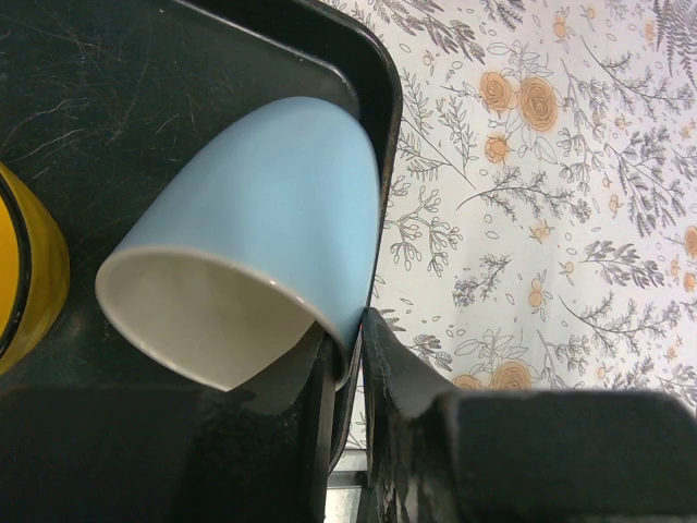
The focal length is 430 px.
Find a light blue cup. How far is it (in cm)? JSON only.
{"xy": [255, 247], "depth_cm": 11.1}
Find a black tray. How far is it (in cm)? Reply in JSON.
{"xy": [117, 89], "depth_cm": 18.7}
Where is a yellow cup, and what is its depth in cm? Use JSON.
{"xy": [35, 266], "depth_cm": 10.6}
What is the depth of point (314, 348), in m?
0.104
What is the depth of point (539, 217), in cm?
30.2
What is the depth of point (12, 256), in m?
0.102
